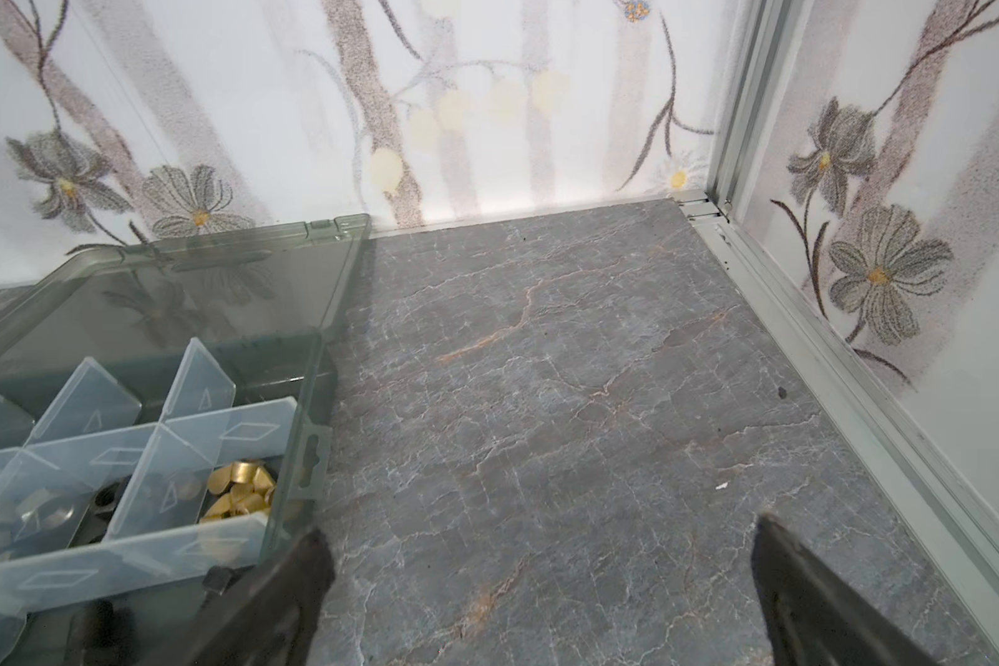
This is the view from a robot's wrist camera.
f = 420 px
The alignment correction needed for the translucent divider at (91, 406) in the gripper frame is 11.7 inches left and 3.5 inches down.
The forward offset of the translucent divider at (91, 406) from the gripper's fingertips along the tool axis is 6.3 inches.
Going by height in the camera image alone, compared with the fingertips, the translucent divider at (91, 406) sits higher.
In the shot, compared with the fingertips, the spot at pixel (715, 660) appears lower.
